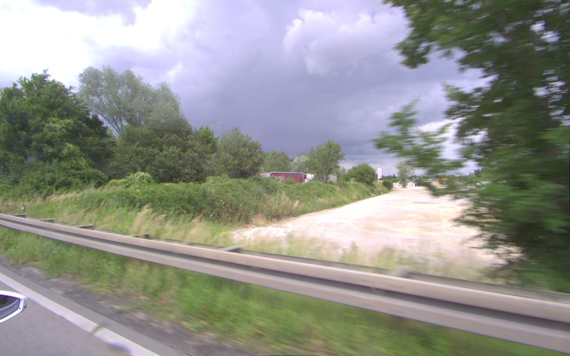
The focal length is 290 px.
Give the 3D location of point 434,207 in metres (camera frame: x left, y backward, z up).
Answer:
(-18.80, -36.64, -2.95)

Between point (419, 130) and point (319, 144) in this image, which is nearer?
point (419, 130)

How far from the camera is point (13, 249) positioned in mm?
6498

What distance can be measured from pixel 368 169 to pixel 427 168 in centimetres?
6935

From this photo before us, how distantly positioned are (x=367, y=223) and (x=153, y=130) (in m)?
24.5

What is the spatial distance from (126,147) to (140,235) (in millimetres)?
27059

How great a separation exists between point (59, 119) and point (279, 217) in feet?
64.7

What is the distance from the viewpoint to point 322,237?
701 inches

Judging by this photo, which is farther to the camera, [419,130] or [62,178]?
[62,178]

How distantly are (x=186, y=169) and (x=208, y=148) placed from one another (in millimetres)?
8498

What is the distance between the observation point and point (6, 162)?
2230 centimetres

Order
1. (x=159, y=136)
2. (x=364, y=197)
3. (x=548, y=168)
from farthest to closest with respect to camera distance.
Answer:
(x=364, y=197), (x=159, y=136), (x=548, y=168)

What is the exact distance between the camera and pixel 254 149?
41088mm

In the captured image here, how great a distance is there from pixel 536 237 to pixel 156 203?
17160mm

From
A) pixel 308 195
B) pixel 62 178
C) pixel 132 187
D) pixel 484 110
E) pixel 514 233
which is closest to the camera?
pixel 514 233

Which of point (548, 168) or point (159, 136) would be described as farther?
point (159, 136)

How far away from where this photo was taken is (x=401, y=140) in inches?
165

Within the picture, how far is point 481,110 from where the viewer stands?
5.07 meters

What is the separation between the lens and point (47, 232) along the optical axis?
19.7ft

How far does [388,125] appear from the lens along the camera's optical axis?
4303mm

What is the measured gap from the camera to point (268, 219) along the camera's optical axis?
25.2 m

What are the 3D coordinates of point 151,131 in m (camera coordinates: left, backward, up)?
(13.27, -28.87, 4.98)

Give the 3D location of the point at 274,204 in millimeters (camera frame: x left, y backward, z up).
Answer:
(994, -26253, -1865)
